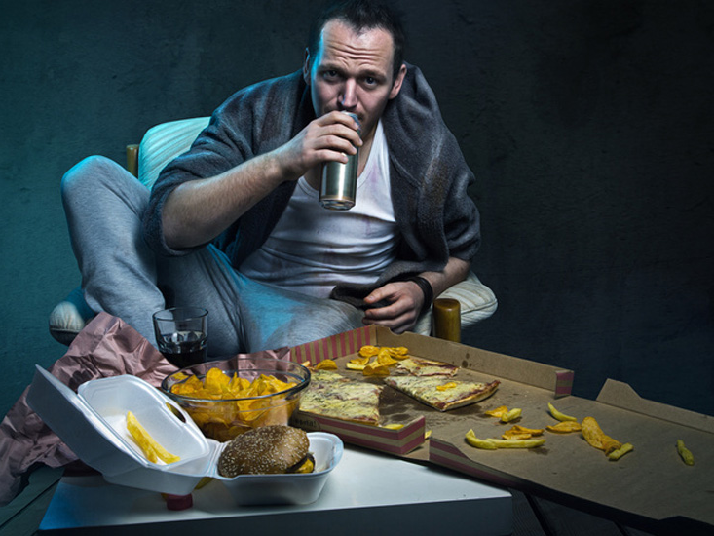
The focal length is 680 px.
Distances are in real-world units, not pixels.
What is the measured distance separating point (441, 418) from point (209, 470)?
1.35 ft

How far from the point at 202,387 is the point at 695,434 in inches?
28.4

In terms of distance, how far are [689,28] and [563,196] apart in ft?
2.56

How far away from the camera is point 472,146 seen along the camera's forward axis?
268 centimetres

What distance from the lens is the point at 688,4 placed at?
264 cm

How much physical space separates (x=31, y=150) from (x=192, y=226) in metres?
1.19

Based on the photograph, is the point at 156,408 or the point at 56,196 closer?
the point at 156,408

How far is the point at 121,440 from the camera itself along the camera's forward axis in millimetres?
735

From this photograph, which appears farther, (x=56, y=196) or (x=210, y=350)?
(x=56, y=196)

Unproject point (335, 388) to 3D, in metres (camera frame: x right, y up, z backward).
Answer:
(-0.04, -0.20, -1.13)

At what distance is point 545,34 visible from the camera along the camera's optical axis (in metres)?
2.62

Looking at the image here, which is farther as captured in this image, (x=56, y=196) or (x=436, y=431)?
(x=56, y=196)

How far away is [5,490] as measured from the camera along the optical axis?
869mm

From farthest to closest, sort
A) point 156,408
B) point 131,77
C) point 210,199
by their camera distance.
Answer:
point 131,77 → point 210,199 → point 156,408

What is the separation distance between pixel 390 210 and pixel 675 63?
155cm

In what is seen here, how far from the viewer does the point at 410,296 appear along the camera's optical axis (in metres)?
1.66

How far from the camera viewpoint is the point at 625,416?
1.08 meters

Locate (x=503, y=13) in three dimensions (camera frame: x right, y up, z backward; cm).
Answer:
(55, 97, -260)

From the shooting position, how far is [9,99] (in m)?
2.33

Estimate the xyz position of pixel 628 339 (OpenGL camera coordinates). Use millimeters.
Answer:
(1129, -298, -2875)

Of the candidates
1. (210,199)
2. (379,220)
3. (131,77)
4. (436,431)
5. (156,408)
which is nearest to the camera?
(156,408)

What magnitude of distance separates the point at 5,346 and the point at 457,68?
1990mm

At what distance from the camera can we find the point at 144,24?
238 centimetres
